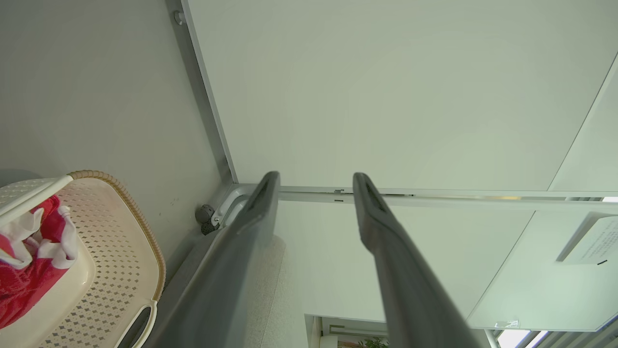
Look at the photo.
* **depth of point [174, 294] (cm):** 57.4
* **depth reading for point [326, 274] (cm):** 123.7
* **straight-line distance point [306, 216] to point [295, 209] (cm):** 6.2
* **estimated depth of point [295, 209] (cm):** 100.0
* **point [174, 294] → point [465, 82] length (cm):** 94.7
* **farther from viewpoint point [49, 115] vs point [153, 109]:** point [153, 109]
